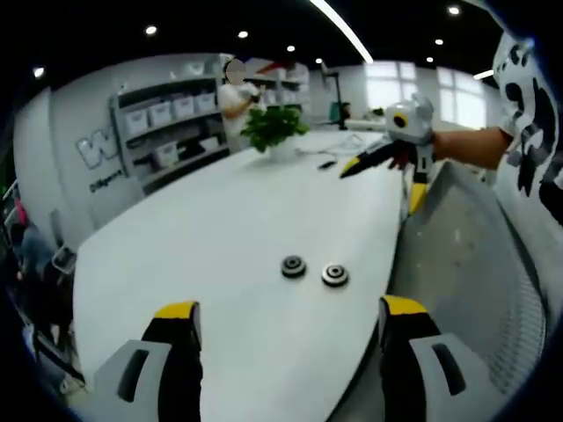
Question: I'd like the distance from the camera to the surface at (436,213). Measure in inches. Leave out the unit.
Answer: 9.8

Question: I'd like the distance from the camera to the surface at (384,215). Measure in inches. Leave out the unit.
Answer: 16.4

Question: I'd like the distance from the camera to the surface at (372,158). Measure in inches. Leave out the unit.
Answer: 11.9

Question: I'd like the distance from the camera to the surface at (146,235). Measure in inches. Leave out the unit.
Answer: 19.8

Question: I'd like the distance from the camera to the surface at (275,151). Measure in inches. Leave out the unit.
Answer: 36.3

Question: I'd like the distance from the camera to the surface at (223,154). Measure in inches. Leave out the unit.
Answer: 111.1

